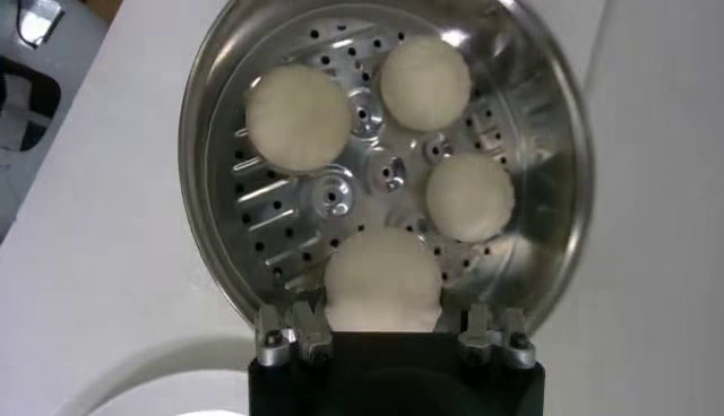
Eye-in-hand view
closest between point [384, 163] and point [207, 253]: point [207, 253]
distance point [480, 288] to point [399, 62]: 20.4cm
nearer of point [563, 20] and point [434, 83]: point [434, 83]
